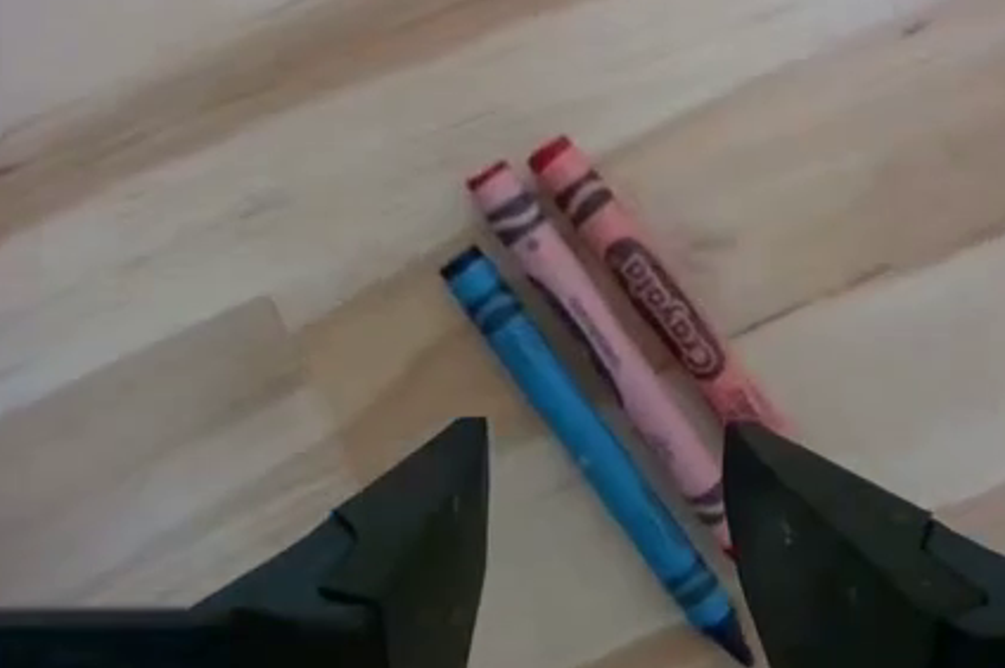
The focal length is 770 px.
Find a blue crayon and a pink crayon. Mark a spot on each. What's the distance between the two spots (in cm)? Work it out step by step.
Blue crayon: at (472, 278), depth ≈ 13.2 cm
Pink crayon: at (503, 197), depth ≈ 13.0 cm
Offset in the image plane ≈ 1.5 cm
Depth offset = 13.2 - 13.0 = 0.2 cm
Distance = √(offset in the image plane² + depth offset²) = √(1.5² + 0.2²) = 1.5 cm
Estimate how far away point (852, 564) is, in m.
0.071
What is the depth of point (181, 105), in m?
0.130
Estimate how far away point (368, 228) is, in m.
0.134
